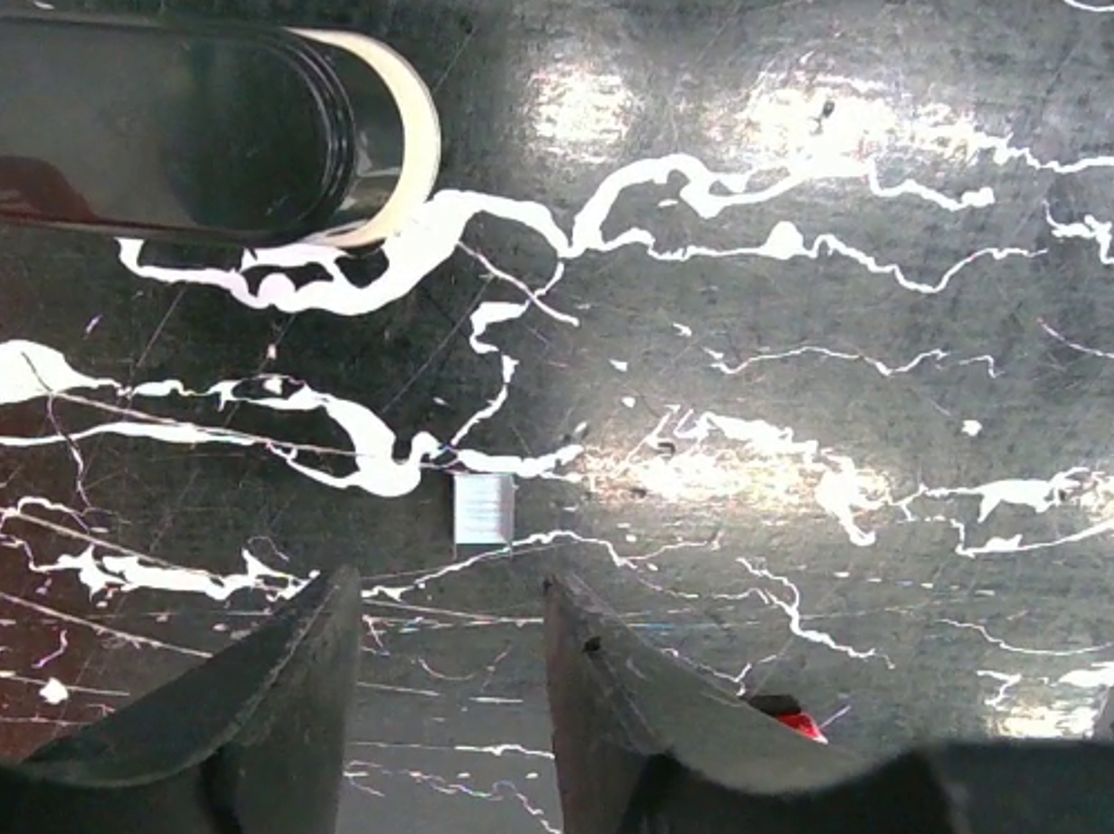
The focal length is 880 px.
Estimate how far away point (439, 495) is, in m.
0.191
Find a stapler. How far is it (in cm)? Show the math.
Position in the image: (121, 126)
Endpoints: (80, 228), (94, 14)
Apparent size = √((94 − 80)² + (228 − 14)²) = 214 px
Real size ≈ 2.6 cm
Distance from the camera = focal length × real size / apparent size = 880 × 2.6 / 214 = 10.7 cm
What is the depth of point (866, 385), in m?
0.182
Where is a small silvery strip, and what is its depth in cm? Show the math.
Position in the image: (484, 508)
Endpoints: (480, 549), (483, 473)
Apparent size = √((483 − 480)² + (549 − 473)²) = 76 px
Real size ≈ 1.8 cm
Distance from the camera = focal length × real size / apparent size = 880 × 1.8 / 76 = 20.8 cm
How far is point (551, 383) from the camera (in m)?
0.182
